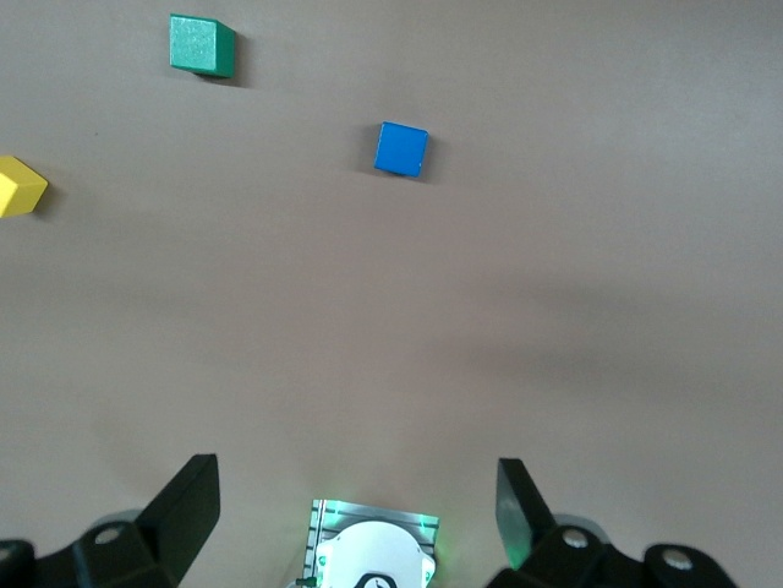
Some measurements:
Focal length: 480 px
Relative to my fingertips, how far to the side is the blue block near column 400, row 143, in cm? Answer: right by 2.1 centimeters
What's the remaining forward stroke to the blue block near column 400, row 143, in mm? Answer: about 365 millimeters
